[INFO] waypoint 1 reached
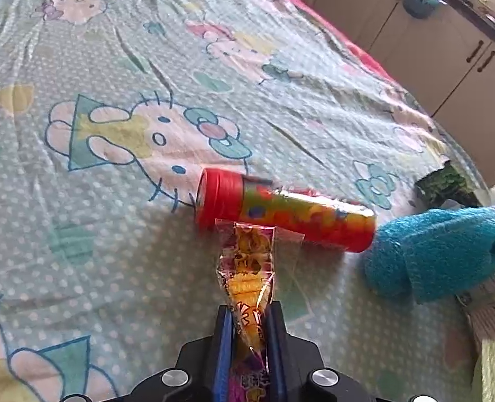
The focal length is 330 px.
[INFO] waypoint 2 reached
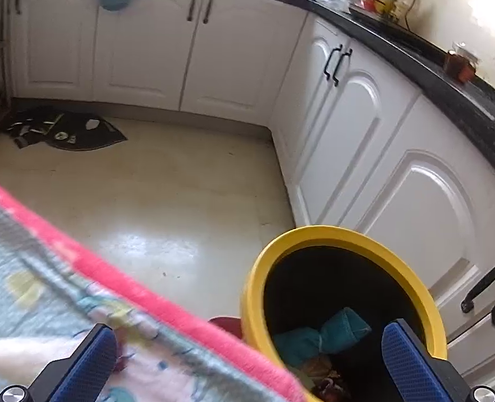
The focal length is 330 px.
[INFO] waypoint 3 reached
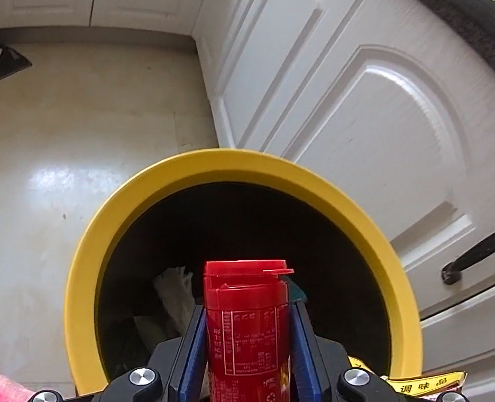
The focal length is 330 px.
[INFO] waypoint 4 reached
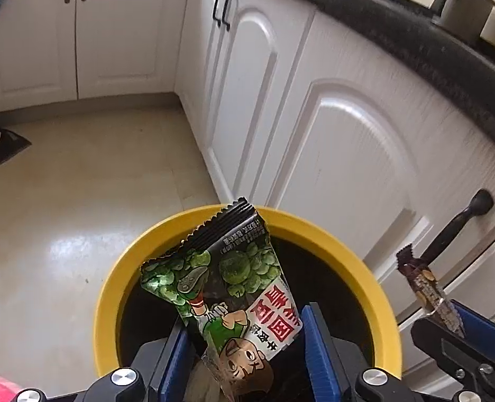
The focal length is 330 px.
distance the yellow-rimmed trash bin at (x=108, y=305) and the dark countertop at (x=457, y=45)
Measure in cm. 35.9
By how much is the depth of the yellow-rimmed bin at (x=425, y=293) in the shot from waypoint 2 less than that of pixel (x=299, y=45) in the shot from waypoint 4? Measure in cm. 9.4
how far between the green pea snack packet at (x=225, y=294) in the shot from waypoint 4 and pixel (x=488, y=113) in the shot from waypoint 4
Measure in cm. 24.3
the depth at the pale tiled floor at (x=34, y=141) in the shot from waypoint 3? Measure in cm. 78.8
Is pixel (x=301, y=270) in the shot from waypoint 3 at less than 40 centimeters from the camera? yes
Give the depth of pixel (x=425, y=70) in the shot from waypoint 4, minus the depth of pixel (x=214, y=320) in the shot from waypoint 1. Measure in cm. 13.4
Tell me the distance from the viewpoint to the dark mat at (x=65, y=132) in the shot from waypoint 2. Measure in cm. 124.3
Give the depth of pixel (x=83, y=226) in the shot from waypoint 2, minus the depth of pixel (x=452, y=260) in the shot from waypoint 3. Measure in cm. 68.3
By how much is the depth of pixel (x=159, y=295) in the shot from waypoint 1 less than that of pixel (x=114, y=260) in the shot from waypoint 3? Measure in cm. 6.5
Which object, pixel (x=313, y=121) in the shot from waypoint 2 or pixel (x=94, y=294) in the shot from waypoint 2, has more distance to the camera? pixel (x=313, y=121) in the shot from waypoint 2
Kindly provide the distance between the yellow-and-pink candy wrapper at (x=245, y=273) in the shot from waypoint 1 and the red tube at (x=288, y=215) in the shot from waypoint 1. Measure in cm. 3.5
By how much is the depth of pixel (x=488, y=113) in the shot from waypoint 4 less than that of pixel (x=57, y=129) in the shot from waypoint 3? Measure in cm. 64.2
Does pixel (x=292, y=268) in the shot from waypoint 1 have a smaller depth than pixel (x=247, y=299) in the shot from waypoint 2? yes
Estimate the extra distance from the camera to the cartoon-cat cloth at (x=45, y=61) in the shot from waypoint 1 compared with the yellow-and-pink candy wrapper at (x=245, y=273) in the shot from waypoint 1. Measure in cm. 6.8
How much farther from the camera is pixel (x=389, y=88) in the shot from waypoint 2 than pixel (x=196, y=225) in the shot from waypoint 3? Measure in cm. 35.0
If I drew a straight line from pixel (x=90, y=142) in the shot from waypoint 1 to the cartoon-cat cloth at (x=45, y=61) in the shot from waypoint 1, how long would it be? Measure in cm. 10.5
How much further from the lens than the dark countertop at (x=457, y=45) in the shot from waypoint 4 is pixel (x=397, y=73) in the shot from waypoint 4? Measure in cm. 10.2
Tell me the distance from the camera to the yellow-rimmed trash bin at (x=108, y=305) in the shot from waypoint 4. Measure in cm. 23.2
